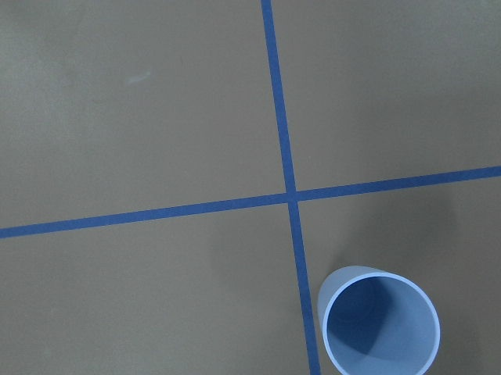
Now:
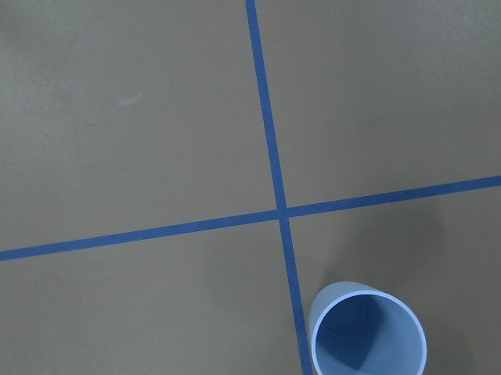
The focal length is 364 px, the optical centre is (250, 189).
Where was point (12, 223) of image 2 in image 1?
[16, 200]
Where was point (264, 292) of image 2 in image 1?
[271, 276]
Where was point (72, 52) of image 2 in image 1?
[80, 27]
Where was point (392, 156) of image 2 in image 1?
[405, 142]
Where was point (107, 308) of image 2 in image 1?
[111, 289]
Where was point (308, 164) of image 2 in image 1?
[318, 147]
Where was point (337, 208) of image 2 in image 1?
[347, 193]
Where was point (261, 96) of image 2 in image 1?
[273, 77]
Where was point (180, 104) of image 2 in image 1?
[190, 83]
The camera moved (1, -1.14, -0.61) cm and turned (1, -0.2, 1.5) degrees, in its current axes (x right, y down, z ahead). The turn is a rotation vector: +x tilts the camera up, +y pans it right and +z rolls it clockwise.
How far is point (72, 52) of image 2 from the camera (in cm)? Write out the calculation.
Same point in image 1: (80, 27)
Lens distortion: small
With the camera's turn undone = (80, 27) rotated by (-1, 0.2, -1.5) degrees = (79, 39)
Parallax in y = 39 - 52 = -13 px
Pixels from centre = 39 - 189 = -150 px
Depth = (focal length * move down - pixels from centre * move ahead) / parallax = (364 * (-1.14) - (-150) * (-0.61)) / (-13) = (-414.96 - 91.5) / (-13) = -506.46 / (-13) = 39.0 cm
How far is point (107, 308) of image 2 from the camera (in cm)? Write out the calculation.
Same point in image 1: (111, 289)
Lens distortion: small
With the camera's turn undone = (111, 289) rotated by (-1, 0.2, -1.5) degrees = (115, 299)
Parallax in y = 299 - 308 = -9 px, too small to triangulate
Estimated depth ≈ 37.2 cm
